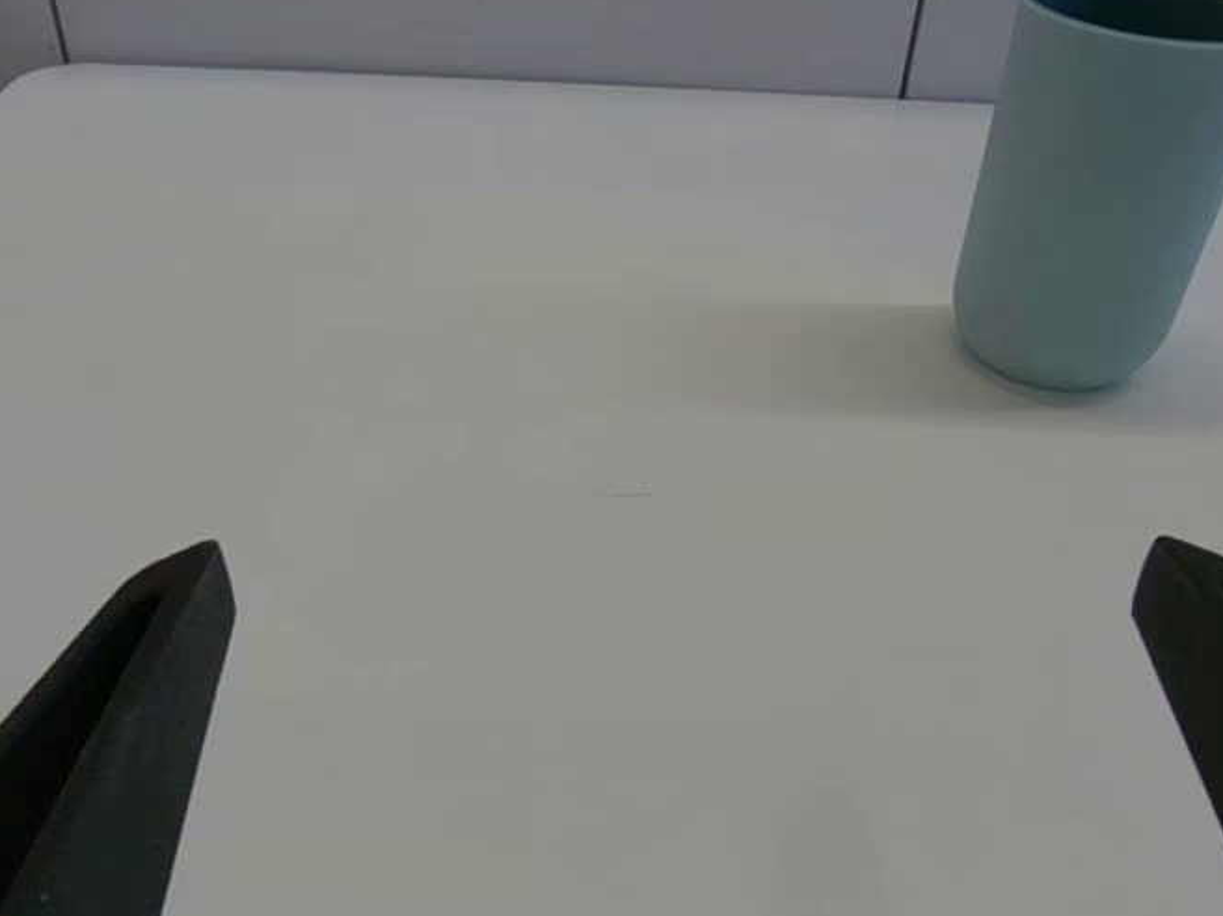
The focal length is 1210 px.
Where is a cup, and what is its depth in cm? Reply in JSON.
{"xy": [1142, 60], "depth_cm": 29.7}
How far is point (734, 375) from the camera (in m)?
0.37
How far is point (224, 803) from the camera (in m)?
0.23
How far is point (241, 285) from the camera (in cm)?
40.1
